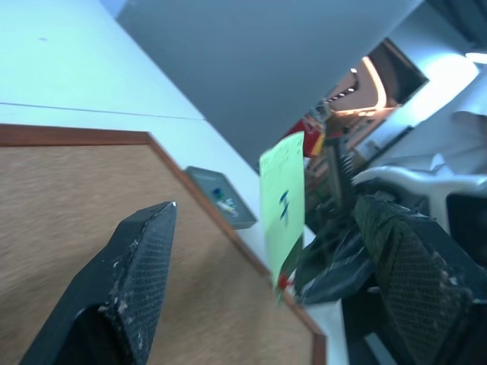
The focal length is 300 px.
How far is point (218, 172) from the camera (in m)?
0.486
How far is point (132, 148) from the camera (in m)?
0.309
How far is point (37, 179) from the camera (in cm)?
18.7
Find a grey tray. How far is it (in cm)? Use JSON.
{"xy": [208, 180], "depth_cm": 39.0}
